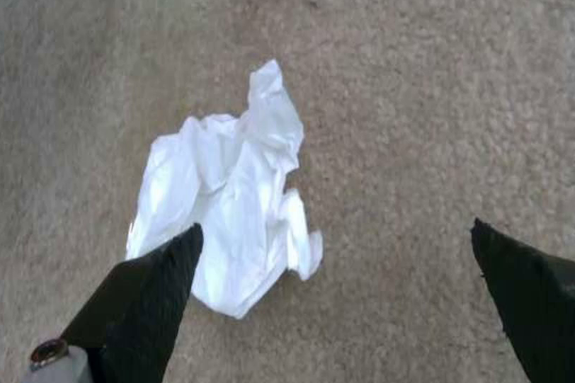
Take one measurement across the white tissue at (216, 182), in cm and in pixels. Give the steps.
True size ≈ 6.9 cm
Opposite edges: (180, 130), (280, 274)
Size in pixels = √((280 - 180)² + (274 - 130)²) = 175 px
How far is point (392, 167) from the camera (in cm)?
14.8
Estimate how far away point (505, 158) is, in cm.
13.4
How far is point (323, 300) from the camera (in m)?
0.147
